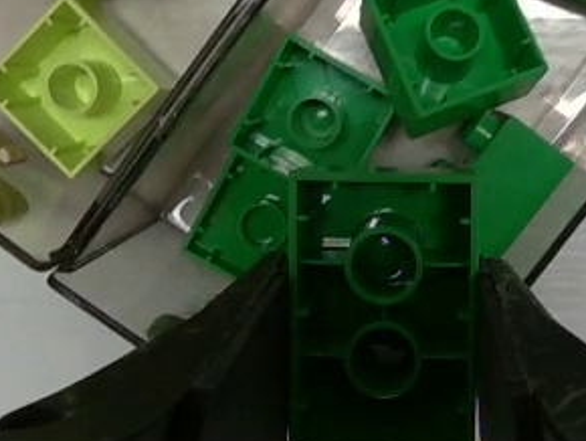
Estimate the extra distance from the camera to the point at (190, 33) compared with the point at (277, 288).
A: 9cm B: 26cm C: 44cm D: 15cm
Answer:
A
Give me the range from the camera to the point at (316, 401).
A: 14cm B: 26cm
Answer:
A
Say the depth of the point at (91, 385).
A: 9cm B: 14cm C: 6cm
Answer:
A
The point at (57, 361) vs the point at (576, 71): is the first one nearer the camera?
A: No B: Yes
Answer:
A
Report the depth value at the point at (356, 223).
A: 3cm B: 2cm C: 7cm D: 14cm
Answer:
D
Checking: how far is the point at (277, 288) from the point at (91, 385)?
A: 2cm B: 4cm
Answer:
B
